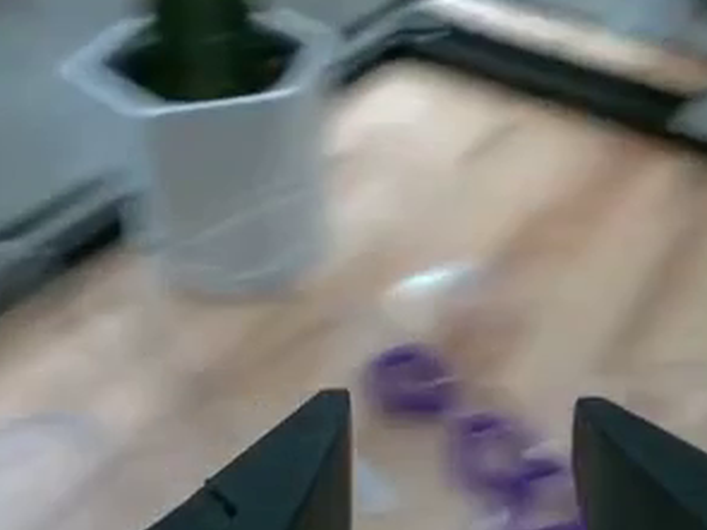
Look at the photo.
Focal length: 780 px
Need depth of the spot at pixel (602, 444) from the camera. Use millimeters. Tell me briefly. The z-distance from the camera to the spot at pixel (602, 444) is 91 millimeters.
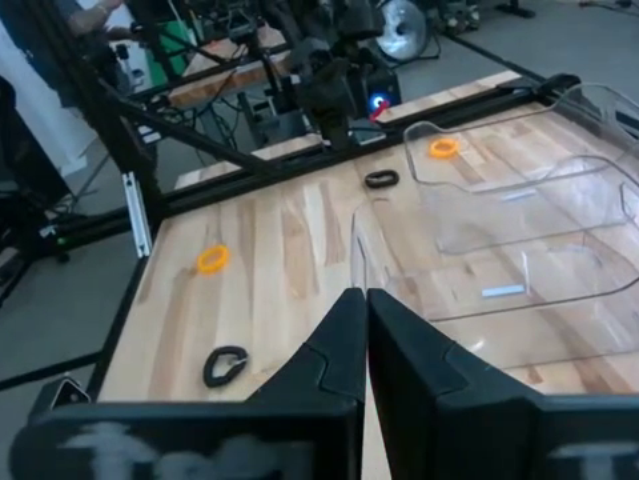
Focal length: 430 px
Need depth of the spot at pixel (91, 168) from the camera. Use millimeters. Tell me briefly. The z-distance from the camera to the spot at pixel (91, 168) is 3795 millimeters.
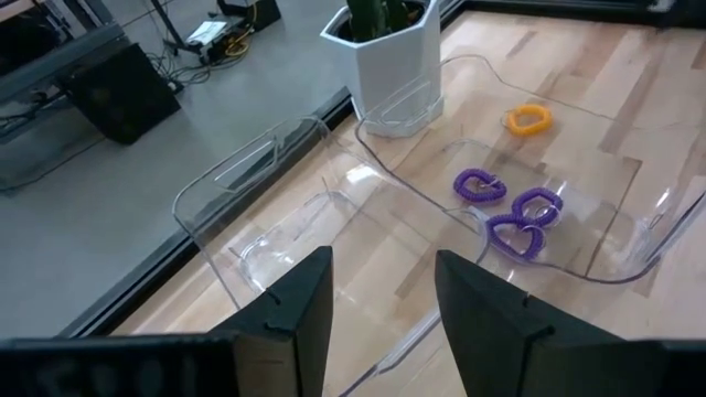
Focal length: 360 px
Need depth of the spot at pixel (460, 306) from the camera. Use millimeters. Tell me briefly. The z-distance from the camera to the spot at pixel (460, 306) is 87 millimeters.
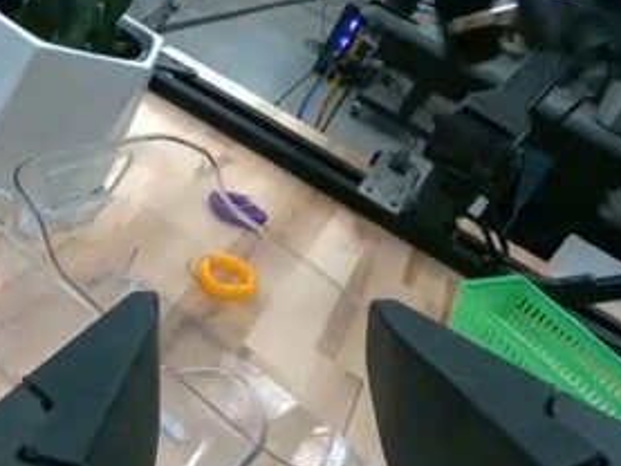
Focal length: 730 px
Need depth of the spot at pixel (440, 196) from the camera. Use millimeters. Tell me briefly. The z-distance from the camera to the spot at pixel (440, 196) is 663 millimeters.
